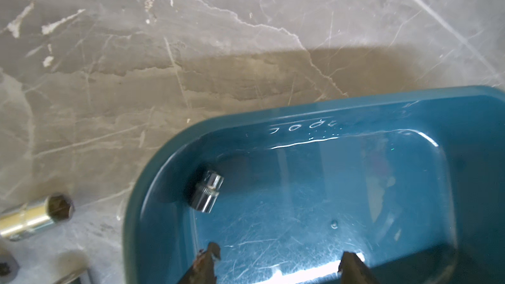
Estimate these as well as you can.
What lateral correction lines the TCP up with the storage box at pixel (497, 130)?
For the storage box at pixel (497, 130): 14.9 centimeters to the right.
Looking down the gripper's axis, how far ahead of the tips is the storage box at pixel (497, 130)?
6.9 centimeters in the pointing direction.
